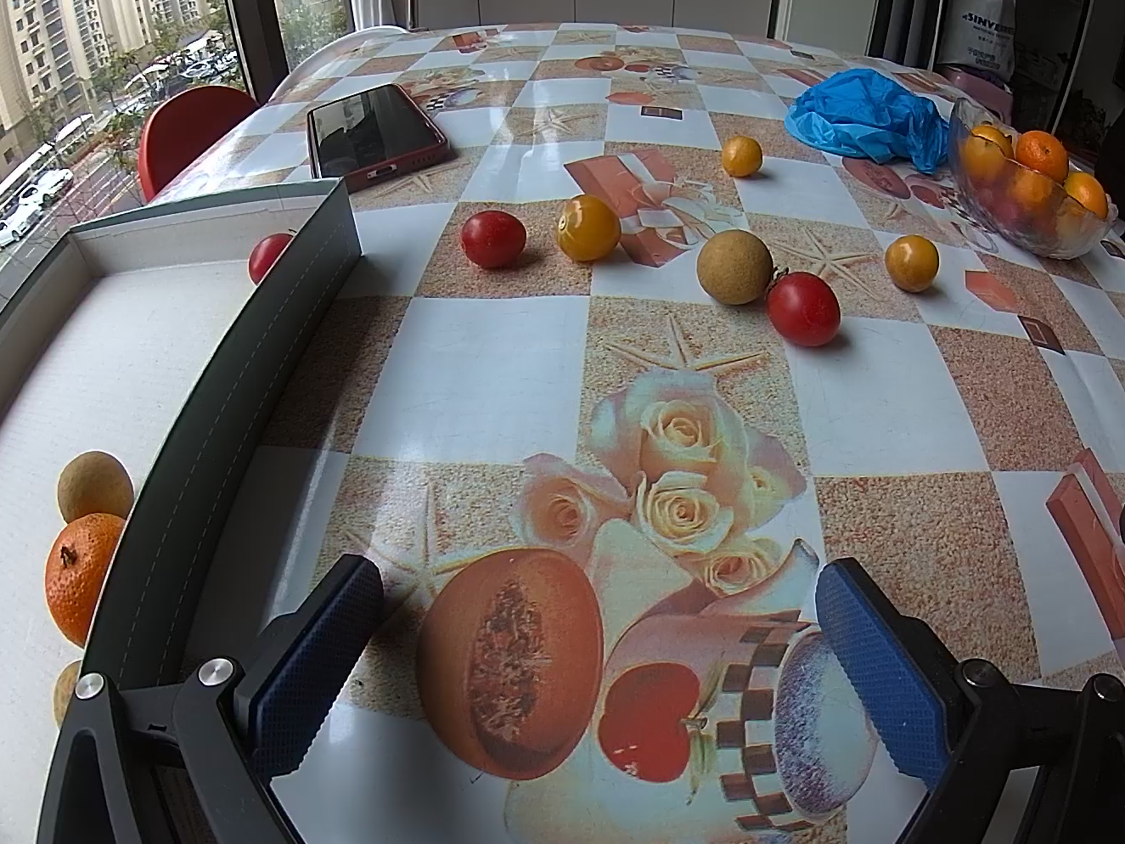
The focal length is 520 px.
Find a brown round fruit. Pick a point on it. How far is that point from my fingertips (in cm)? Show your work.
Where the fingertips would meet: at (598, 547), depth ≈ 13.1 cm
Brown round fruit: at (732, 261), depth ≈ 15.4 cm
Forward = object depth - fingertip depth = 15.4 - 13.1 = 2.3 cm
Right of the fingertips ≈ 4.1 cm
Down from the fingertips ≈ -8.1 cm
Straight-line distance = sqrt(forward^2 + right^2 + down^2) = sqrt(2.3^2 + 4.1^2 + (-8.1)^2) = 9.4 cm
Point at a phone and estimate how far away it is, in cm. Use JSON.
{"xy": [374, 134], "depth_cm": 25.2}
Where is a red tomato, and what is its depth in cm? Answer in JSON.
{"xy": [803, 306], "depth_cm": 14.7}
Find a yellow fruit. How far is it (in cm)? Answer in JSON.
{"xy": [742, 154], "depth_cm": 22.0}
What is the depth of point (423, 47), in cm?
42.4
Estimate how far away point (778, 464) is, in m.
0.133
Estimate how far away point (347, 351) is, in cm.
15.6
